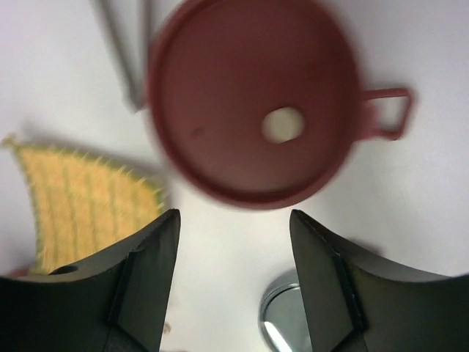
Input: Is the pointing axis of your fingers within 0.58 in of the red disc lid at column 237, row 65? Reply YES or NO.
Output: NO.
Input: Would the red disc lid remain out ahead of the end effector after it moves 8 in forward? Reply YES or NO.
Output: NO.
